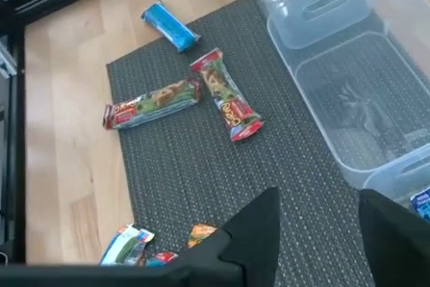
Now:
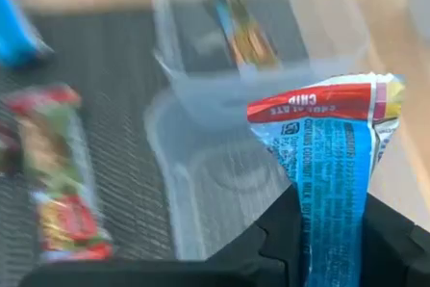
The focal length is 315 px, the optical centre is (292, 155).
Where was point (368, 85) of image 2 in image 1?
out of view
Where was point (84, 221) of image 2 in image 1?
[244, 109]
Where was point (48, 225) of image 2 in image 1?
[227, 115]
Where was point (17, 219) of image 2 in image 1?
[210, 122]
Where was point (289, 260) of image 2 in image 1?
on the gripper
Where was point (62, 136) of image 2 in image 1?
[220, 72]
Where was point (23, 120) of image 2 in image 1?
[201, 71]
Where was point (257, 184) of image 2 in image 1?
[339, 72]
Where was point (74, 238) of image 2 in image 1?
[241, 118]
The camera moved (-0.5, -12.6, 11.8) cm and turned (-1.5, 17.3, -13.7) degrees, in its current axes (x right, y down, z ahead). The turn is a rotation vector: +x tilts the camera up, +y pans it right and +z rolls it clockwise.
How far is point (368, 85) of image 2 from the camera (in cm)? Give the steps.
In image 1: out of view, so can't triangulate
Depth by eye ≈ 8.4 cm
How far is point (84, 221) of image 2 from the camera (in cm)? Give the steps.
In image 1: (244, 109)
Lens distortion: small
Without the rotation = (244, 109) rotated by (1.5, -17.3, 13.7) degrees = (154, 73)
Shift in y = 73 − 221 = -148 px
Pixels from centre = 73 − 155 = -82 px
Depth = (focal length × move down − pixels from centre × move ahead) / shift = (315 × (-12.6) − (-82) × 11.8) / (-148) = (-3969 − (-967.6)) / (-148) = -3001.4 / (-148) = 20.3 cm
